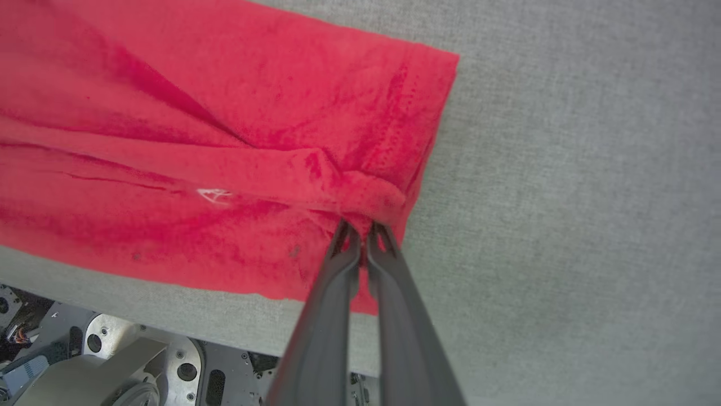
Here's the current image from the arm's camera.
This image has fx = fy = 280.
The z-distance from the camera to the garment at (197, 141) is 4.6 inches.
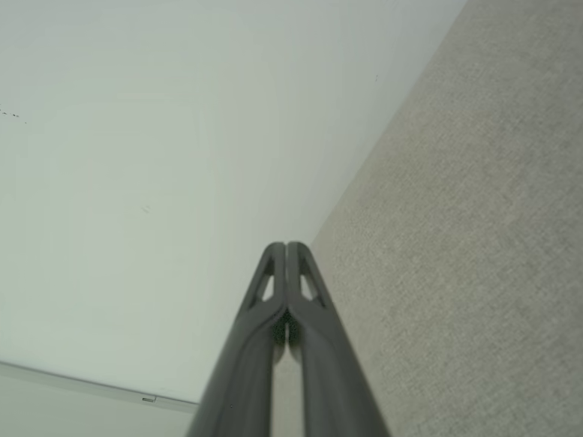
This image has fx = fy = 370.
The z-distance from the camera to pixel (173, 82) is 21.1 inches.
